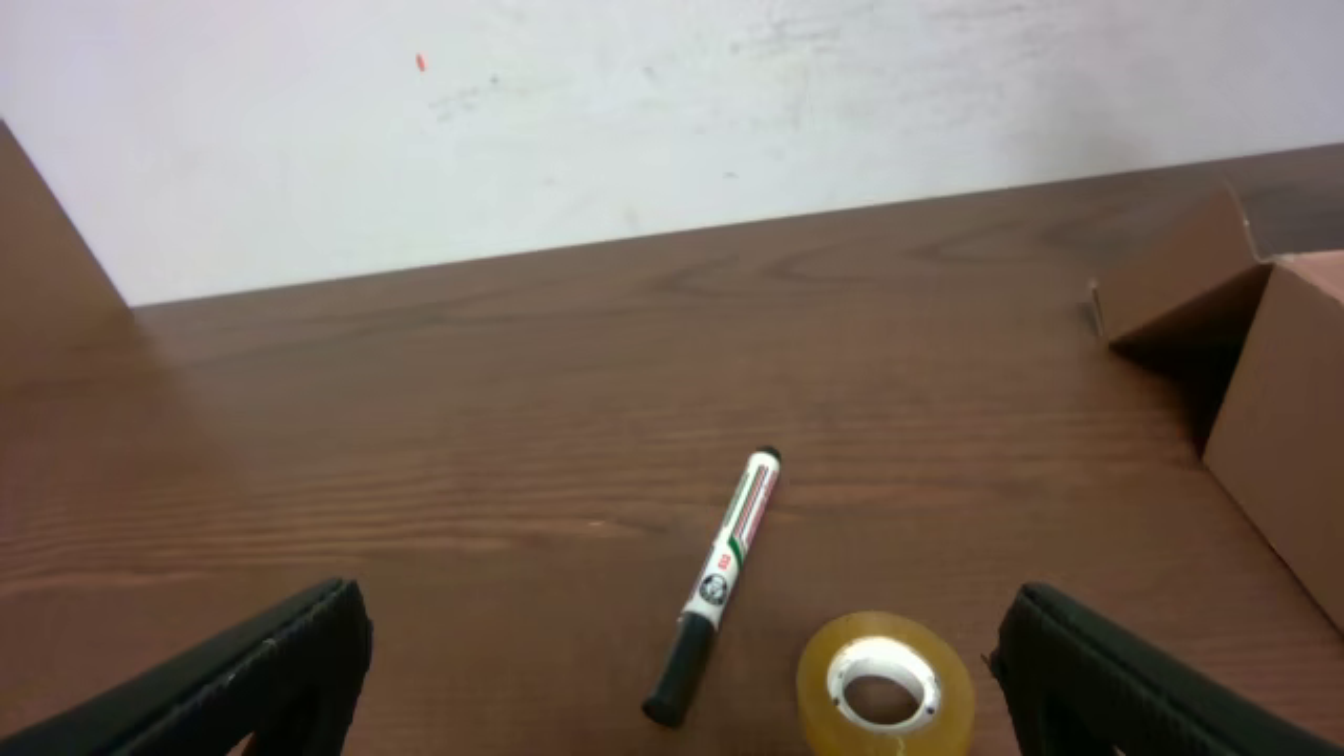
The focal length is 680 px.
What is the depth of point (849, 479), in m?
0.326
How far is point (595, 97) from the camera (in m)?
0.540
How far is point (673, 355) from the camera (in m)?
0.440
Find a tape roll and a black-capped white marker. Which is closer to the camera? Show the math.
Tape roll: at (870, 643), depth ≈ 23.2 cm
Black-capped white marker: at (702, 612), depth ≈ 26.0 cm
Comparison: 23.2 < 26.0
Closer to the camera: tape roll
